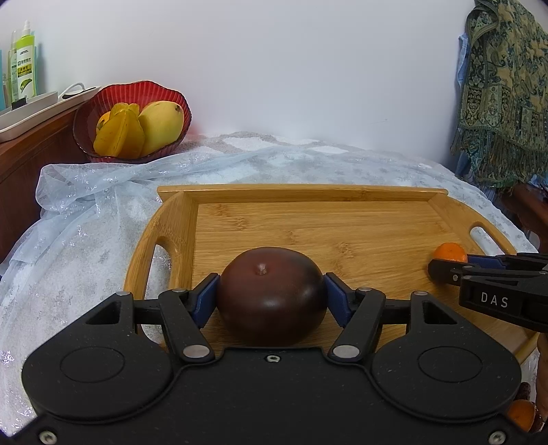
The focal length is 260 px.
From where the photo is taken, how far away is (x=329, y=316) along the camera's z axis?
0.546ft

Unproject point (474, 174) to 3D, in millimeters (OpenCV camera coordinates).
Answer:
(510, -105, 491)

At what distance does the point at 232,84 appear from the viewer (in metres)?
0.50

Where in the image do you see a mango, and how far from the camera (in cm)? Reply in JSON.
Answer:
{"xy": [161, 123], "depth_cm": 34.5}

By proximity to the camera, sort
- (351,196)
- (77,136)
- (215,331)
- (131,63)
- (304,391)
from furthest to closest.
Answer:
(131,63) > (77,136) > (351,196) > (215,331) > (304,391)

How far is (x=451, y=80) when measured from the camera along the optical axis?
20.30 inches

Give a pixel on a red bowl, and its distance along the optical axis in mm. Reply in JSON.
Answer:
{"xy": [103, 99], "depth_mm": 374}

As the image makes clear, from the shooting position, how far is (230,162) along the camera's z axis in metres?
0.36

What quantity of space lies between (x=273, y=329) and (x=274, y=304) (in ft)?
0.04

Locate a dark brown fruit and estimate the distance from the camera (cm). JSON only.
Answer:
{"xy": [271, 296], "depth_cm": 12.0}

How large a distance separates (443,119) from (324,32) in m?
0.43

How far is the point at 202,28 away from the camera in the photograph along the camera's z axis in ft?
1.37

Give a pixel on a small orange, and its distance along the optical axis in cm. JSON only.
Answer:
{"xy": [449, 252], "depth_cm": 19.2}

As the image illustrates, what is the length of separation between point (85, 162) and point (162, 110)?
6.17 inches

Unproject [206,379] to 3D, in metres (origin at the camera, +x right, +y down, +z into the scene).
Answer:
(-0.016, 0.038, 0.050)

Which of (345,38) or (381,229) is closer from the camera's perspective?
(381,229)

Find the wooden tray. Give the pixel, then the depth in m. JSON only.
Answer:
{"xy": [343, 219], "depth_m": 0.262}

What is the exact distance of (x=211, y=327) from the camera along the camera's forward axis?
15.2 centimetres

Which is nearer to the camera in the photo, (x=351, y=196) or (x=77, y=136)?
(x=351, y=196)

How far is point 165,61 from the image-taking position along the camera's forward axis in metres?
0.45

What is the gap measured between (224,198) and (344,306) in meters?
0.19

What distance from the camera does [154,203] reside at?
0.26m
